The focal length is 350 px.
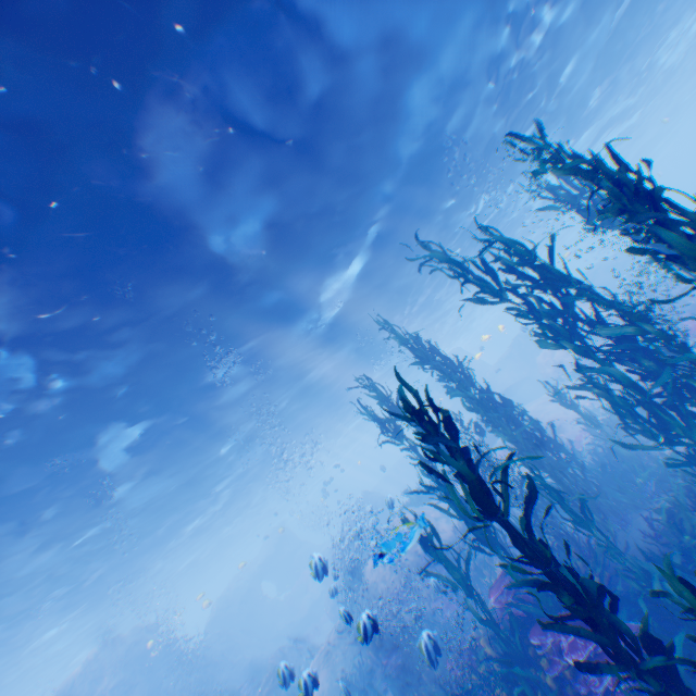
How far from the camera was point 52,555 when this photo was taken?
51.1 ft

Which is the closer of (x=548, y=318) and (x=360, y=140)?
(x=548, y=318)

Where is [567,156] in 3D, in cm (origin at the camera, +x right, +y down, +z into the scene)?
(293, -257, 466)

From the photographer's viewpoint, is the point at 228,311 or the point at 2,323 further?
the point at 228,311

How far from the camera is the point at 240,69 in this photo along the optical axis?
6770mm

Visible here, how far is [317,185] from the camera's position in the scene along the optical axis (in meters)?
10.3

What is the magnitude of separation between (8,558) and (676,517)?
2131 centimetres

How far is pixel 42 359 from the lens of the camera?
834 centimetres

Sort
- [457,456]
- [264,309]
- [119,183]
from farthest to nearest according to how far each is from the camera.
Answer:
[264,309], [119,183], [457,456]

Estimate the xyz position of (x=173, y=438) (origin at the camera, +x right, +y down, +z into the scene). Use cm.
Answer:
(-774, 403, 1544)

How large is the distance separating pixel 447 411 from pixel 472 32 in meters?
11.9

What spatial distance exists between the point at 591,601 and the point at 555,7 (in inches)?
676

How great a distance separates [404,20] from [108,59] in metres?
6.80

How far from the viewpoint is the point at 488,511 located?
3779mm

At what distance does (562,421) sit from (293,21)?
912 inches

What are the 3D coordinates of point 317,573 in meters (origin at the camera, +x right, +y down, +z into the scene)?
(-0.76, 5.52, 8.51)

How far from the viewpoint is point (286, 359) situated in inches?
688

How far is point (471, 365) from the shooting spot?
41.2 meters

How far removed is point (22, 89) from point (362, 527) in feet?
47.6

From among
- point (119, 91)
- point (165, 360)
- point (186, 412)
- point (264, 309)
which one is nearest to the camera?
point (119, 91)

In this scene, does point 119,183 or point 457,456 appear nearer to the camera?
point 457,456

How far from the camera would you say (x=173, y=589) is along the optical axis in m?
42.1

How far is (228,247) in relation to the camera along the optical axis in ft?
32.0
